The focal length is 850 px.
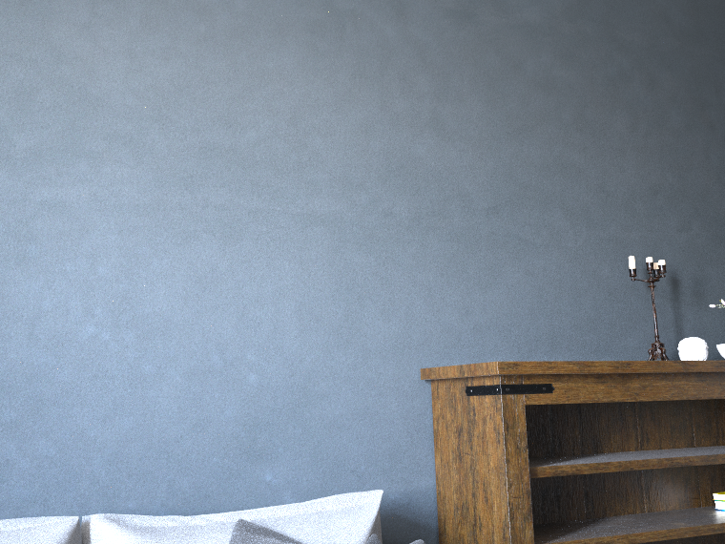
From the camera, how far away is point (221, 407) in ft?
8.72

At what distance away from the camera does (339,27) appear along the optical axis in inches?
121

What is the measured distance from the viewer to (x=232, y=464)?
264 centimetres

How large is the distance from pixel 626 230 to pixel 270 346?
1663 millimetres

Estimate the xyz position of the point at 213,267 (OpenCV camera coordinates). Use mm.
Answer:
(-482, -14, 2711)

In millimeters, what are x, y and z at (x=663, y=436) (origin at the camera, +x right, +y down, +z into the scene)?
(1187, 649, 3420)

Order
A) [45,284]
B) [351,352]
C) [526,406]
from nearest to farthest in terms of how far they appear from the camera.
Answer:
[45,284], [351,352], [526,406]

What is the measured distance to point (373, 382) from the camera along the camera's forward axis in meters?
2.91

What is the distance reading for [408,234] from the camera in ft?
10.1

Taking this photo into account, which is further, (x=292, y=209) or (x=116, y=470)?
(x=292, y=209)

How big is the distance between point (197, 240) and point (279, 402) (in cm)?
59

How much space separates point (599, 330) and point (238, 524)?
1.77m

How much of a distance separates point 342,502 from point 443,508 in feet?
1.69

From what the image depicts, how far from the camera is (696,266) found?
372cm

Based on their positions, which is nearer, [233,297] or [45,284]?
[45,284]

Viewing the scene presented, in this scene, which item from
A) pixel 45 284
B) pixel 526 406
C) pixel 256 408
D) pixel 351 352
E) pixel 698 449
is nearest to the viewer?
pixel 45 284

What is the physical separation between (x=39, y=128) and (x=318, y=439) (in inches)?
52.0

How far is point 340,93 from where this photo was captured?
303 cm

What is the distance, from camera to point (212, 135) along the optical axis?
2.78m

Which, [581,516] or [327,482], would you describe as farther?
[581,516]

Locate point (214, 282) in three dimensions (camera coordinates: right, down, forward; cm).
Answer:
(-48, 4, 271)

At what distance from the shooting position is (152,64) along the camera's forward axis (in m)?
2.72

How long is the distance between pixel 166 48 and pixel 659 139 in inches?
86.1
